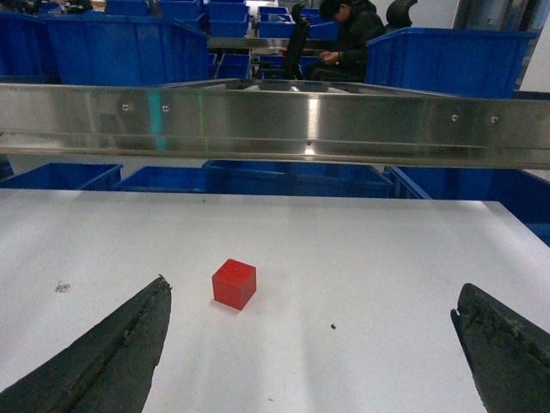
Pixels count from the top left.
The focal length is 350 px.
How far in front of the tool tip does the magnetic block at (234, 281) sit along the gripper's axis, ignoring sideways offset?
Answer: 0.196m more.
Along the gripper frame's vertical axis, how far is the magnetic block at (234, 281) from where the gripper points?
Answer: You'd move 0.168m down.
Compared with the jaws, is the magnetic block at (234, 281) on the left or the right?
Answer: Should be left.
